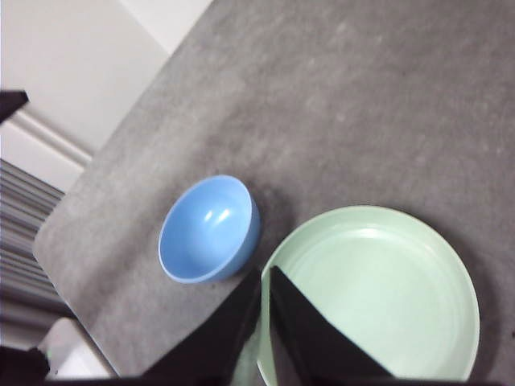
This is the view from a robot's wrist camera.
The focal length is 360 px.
In a 1x2 grid whose cells are indexed by increasing x, which cell contains the green plate near column 380, row 273, column 0 or column 1?
Options: column 1 | column 0
column 1
Which way should I slide the picture under the crop box to centre the green plate near column 380, row 273, left or right?
Options: left | right
left
